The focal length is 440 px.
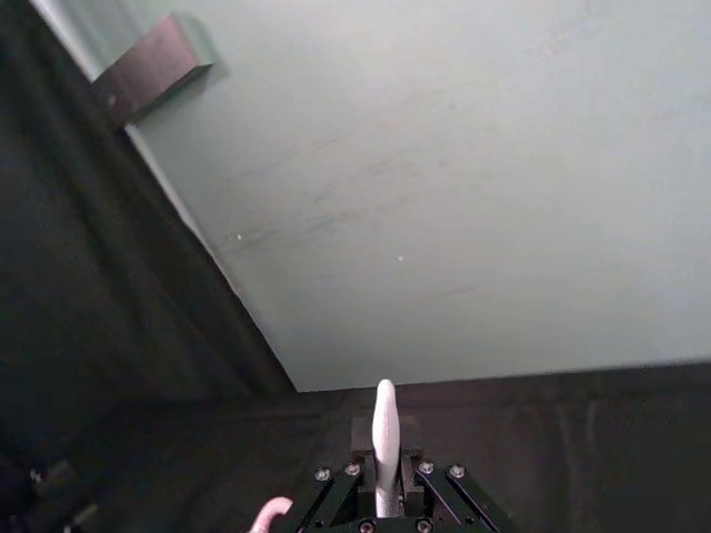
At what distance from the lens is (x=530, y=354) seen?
806mm

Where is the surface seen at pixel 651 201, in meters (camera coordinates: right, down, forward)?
(0.416, -0.092, 0.608)

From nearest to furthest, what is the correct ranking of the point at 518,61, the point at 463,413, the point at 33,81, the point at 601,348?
the point at 463,413 < the point at 518,61 < the point at 601,348 < the point at 33,81

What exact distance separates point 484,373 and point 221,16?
2.615ft

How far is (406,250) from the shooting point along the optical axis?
31.27 inches

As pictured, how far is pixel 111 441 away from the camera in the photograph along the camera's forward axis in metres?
0.756

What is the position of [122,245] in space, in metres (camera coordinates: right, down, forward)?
(-0.477, -0.044, 0.895)

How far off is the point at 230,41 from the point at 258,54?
5.5 centimetres

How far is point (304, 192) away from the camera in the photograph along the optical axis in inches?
32.16

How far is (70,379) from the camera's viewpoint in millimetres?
852

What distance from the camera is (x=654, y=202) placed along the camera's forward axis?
607 millimetres

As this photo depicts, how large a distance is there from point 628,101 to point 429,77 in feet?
0.867

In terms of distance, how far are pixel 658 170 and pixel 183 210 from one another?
2.829 ft

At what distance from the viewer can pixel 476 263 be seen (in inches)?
29.74

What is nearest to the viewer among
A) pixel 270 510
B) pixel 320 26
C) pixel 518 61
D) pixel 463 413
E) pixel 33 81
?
pixel 270 510

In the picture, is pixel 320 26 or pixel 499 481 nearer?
pixel 499 481

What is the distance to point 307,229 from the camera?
855mm

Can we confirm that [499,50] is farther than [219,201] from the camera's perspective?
No

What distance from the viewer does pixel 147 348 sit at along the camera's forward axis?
936 millimetres

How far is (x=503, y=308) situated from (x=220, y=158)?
1.981 ft

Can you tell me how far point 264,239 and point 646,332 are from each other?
0.710 meters

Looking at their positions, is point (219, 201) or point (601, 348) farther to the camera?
point (219, 201)

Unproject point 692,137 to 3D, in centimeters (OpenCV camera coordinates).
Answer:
(43.2, -16.7, 55.5)
